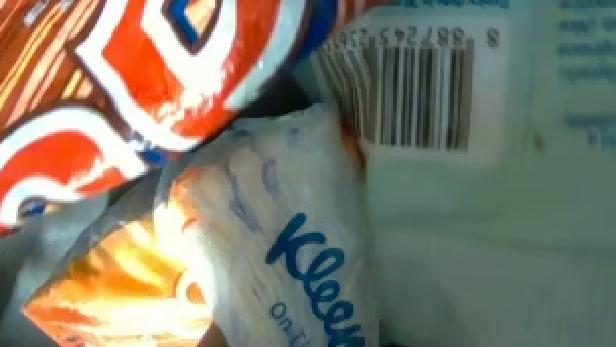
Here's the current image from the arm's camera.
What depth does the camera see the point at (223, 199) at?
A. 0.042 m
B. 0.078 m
B
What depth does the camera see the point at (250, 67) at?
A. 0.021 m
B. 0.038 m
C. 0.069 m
C
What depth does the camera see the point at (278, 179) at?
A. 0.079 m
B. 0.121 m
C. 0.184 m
A
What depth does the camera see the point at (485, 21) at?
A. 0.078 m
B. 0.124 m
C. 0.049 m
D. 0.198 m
A
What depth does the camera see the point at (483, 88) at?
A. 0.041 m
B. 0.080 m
B
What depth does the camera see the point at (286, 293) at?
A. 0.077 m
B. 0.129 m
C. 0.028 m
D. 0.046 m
A
